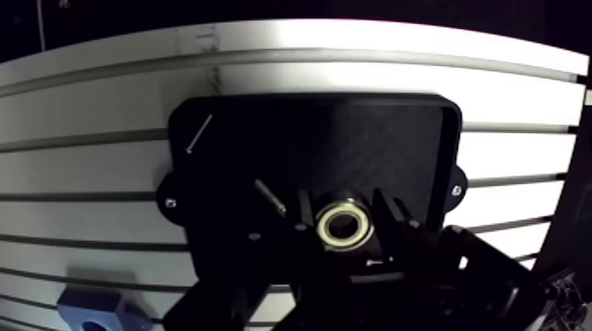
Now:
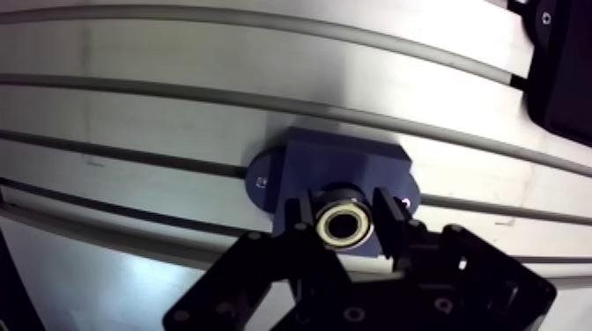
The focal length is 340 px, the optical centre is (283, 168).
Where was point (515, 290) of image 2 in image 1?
on the gripper
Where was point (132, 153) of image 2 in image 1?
[16, 297]
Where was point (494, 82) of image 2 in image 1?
[159, 253]
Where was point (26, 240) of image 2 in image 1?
out of view
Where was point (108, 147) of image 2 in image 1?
[6, 294]
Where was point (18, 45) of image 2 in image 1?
out of view
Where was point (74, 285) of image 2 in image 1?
out of view
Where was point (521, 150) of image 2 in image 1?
hidden
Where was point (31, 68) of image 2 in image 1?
out of view
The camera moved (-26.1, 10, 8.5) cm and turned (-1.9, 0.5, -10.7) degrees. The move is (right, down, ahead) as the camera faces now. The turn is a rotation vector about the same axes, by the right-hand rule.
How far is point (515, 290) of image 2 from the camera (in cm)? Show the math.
Match in image 1: it moves with the camera, so can't triangulate
Estimated depth ≈ 9.1 cm
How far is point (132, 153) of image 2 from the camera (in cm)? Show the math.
Match in image 1: (16, 297)
Lens distortion: too large to triangulate
Estimated depth ≈ 22.8 cm
